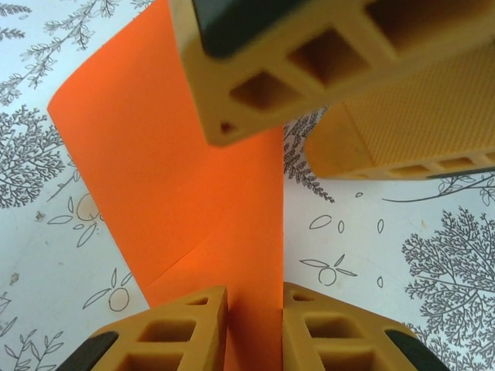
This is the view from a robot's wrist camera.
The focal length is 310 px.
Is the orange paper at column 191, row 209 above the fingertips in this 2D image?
Yes.
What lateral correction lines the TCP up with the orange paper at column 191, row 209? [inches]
It's 0.9 inches left.
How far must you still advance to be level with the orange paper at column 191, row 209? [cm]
2.9 centimetres along the approach axis.
